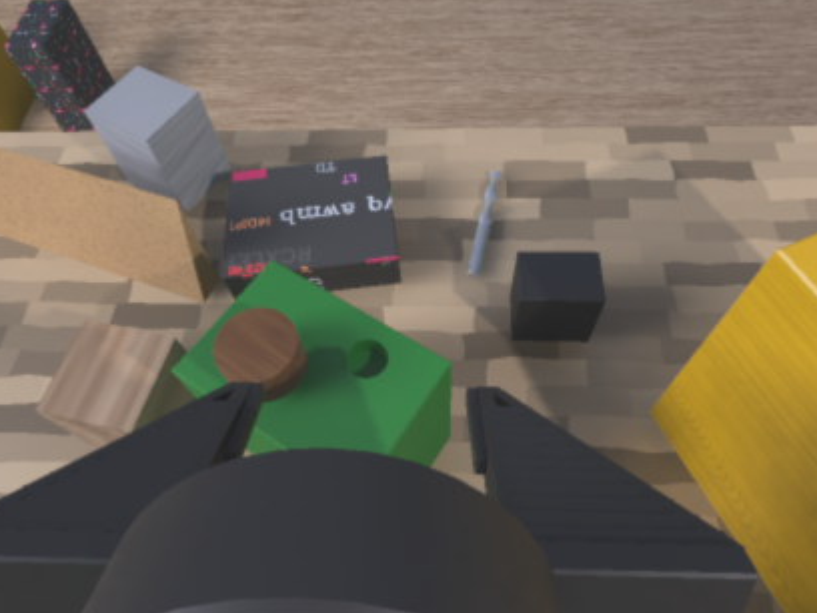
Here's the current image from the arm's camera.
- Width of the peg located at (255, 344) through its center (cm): 2.5
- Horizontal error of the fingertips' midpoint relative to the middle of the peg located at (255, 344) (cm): 4.7
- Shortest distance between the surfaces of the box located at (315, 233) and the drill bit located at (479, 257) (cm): 3.1
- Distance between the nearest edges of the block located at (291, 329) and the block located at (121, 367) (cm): 2.3
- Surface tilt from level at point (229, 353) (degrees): 0
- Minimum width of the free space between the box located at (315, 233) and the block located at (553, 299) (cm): 5.1
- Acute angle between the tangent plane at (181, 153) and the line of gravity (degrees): 0
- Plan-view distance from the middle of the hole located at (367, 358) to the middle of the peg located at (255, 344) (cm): 3.2
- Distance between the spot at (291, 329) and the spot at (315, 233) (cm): 10.9
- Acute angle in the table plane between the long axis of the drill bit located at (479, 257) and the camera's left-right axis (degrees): 76
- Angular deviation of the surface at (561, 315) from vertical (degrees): 0
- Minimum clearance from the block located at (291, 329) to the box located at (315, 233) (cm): 3.0
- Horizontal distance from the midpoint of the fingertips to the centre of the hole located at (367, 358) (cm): 3.1
